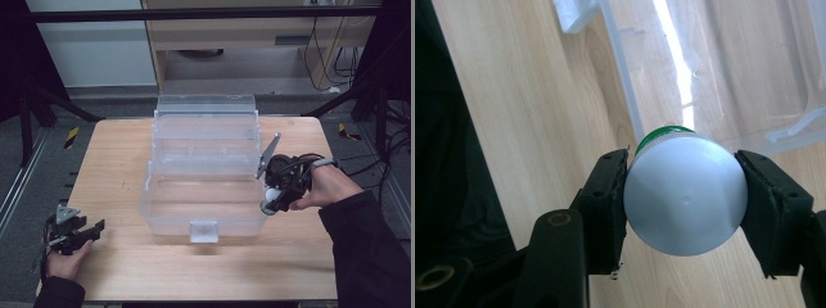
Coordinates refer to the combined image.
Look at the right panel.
* **the white-capped bottle at column 681, row 197 grasp width:** 4.0 centimetres.
